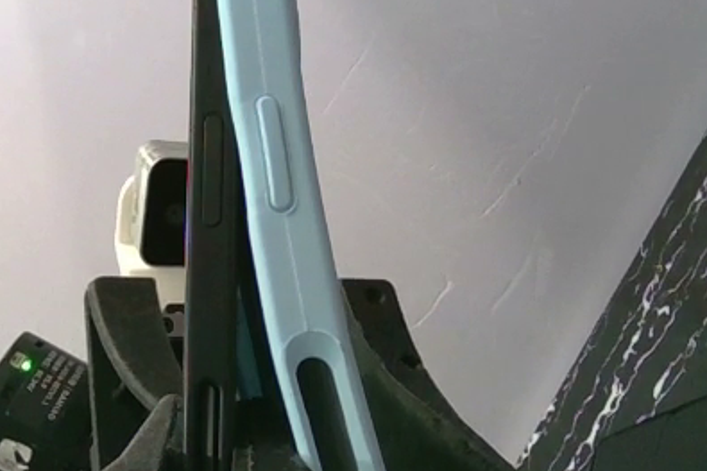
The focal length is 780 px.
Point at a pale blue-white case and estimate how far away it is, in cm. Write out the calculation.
Location: (303, 314)
Edge pixels: (248, 214), (322, 201)
Apparent size = sqrt((322 - 248)^2 + (214 - 201)^2) = 75 px
True size ≈ 1.1 cm
Depth = focal length * true size / apparent size = 780 * 1.1 / 75 = 11.4 cm
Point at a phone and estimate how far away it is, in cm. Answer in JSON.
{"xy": [679, 459], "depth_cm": 53.0}
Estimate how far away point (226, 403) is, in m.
0.114
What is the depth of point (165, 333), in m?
0.237
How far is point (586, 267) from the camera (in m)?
0.774
